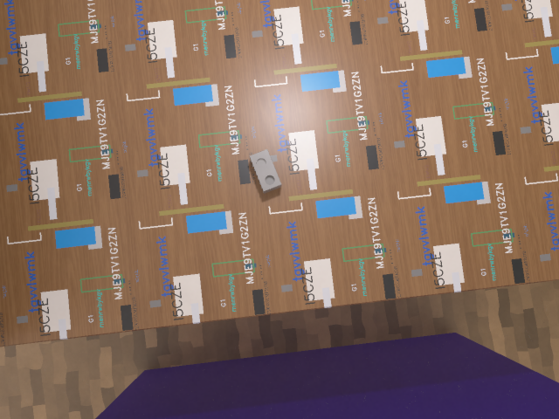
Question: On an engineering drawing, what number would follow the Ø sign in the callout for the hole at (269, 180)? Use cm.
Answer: 1.6

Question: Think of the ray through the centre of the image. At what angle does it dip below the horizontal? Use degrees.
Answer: 86

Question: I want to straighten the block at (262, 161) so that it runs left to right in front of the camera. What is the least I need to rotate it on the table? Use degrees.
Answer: 68

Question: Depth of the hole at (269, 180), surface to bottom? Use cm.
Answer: 0.7

